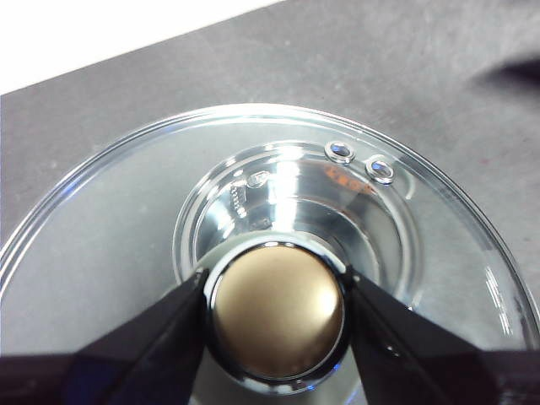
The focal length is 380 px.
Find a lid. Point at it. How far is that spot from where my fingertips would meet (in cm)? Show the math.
Where the fingertips would meet: pixel (276, 280), depth ≈ 13.3 cm
Lid: pixel (122, 229), depth ≈ 47.2 cm
Forward = object depth − fingertip depth = 47.2 − 13.3 = 33.9 cm
Right of the fingertips ≈ -18.8 cm
Down from the fingertips ≈ 0.6 cm
Distance = √(forward² + right² + down²) = √(33.9² + (-18.8)² + 0.6²) = 38.8 cm
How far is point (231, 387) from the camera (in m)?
0.125
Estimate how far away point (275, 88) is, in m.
0.684
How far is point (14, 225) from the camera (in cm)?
54.3
